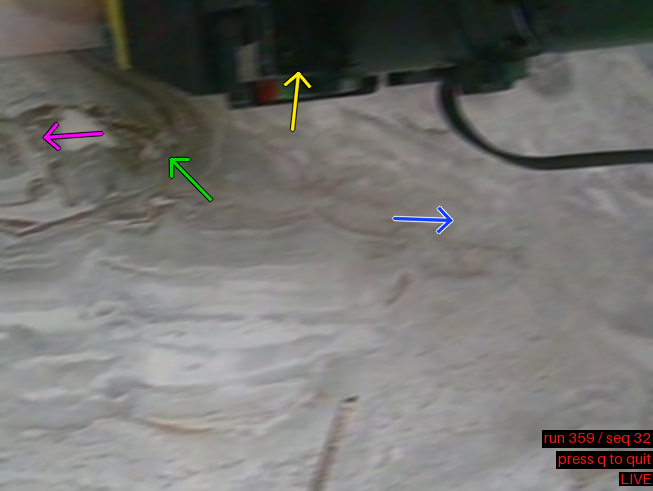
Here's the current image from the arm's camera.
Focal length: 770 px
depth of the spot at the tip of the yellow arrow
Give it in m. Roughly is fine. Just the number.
0.21
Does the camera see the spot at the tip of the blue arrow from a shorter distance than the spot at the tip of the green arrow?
No.
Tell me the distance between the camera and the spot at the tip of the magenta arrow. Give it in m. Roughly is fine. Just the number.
0.26
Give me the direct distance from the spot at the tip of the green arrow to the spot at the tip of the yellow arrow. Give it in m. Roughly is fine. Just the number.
0.10
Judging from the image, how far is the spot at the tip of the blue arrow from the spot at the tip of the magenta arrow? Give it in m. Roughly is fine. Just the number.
0.21
